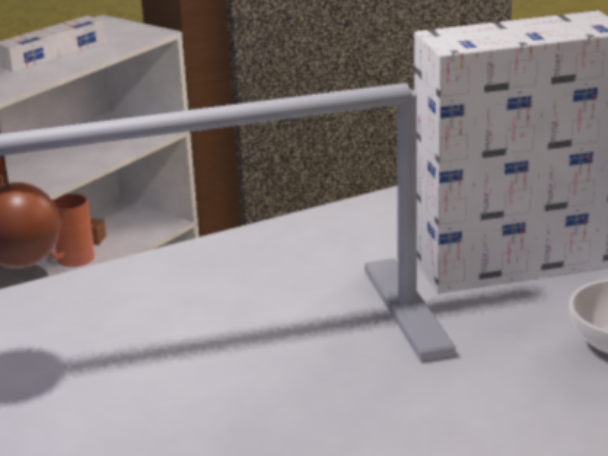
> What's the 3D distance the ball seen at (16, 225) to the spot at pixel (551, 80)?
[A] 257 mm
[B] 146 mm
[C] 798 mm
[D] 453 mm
D
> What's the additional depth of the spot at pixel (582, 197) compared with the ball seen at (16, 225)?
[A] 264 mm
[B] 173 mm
B
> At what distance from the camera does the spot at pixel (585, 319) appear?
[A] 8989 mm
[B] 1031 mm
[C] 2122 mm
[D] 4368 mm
B
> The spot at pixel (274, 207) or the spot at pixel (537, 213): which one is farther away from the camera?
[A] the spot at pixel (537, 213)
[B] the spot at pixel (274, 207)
B
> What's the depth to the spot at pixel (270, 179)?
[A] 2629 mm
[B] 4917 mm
A
